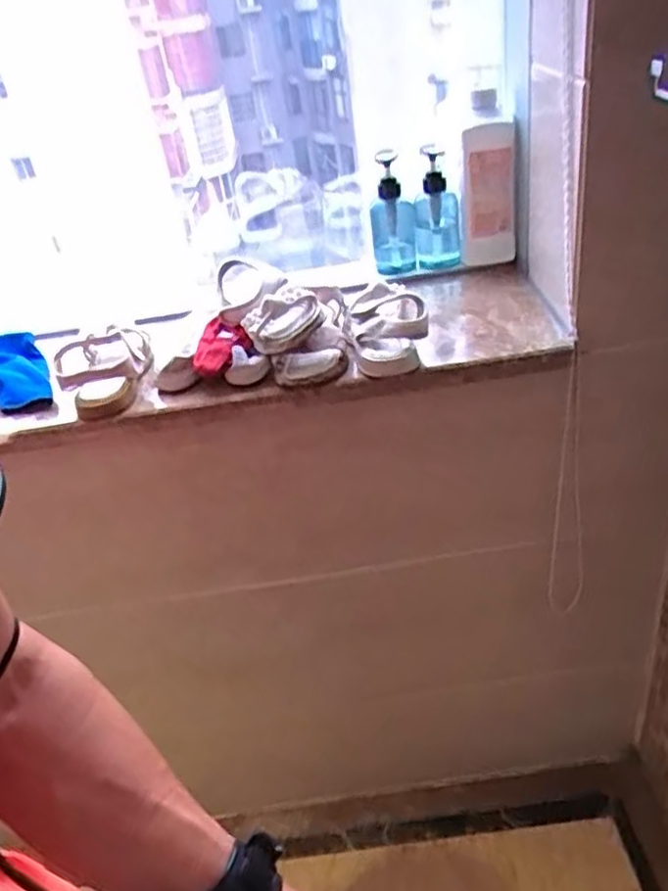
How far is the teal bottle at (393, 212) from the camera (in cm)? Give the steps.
Opposite edges: (387, 149), (397, 274)
Real span ≈ 16.2 cm
Span in the image = √((397 − 387)² + (274 − 149)²) = 125 px
Focal length ≈ 710 px
Distance = focal length × real span / span in the image = 710 × 16.2 / 125 = 92.0 cm
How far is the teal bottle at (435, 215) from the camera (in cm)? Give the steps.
Opposite edges: (434, 145), (439, 270)
Real span ≈ 16.0 cm
Span in the image = √((439 − 434)² + (270 − 145)²) = 125 px
Distance = focal length × real span / span in the image = 710 × 16.0 / 125 = 90.9 cm
